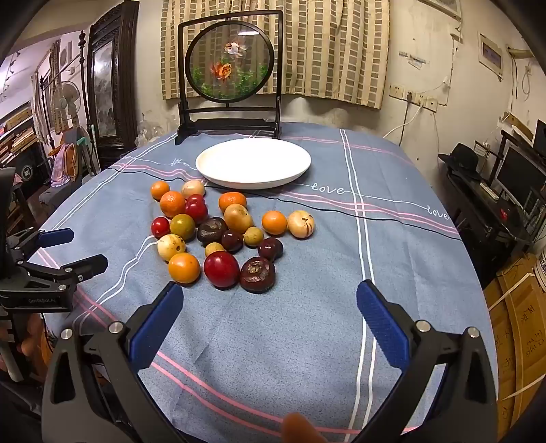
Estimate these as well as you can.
- the spot at pixel <310, 262> z-depth: 264 mm
- the spot at pixel <187, 54> z-depth: 492 mm
- the spot at pixel <368, 318> z-depth: 90 mm
- the spot at pixel <116, 152> z-depth: 1371 mm
- the spot at pixel <310, 359> z-depth: 164 mm
